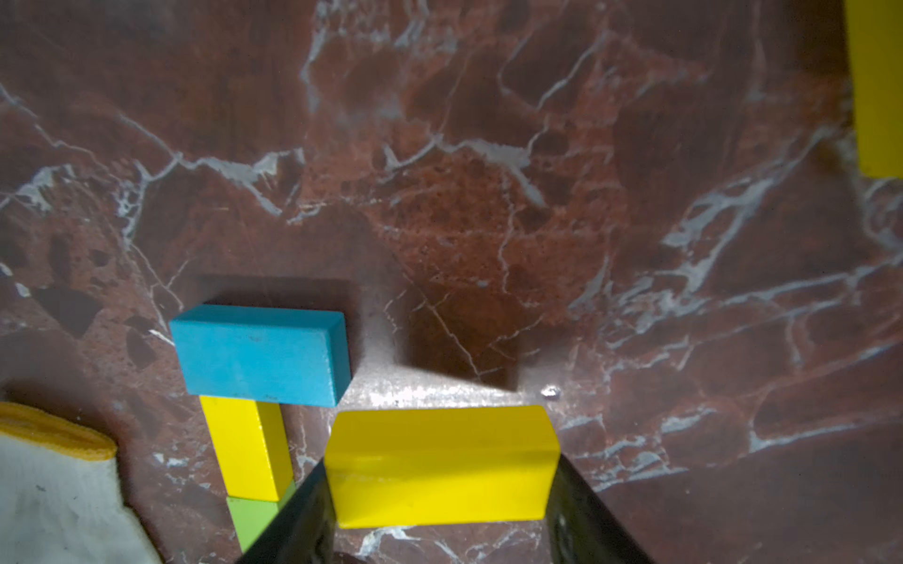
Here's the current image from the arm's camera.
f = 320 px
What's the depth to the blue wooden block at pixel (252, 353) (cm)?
11.1cm.
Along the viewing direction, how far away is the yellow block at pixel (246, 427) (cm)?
12.5cm.
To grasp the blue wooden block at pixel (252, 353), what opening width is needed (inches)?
1.3in.
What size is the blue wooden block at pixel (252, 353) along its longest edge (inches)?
2.4in.
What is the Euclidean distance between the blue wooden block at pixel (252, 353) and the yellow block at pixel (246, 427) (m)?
0.035m.
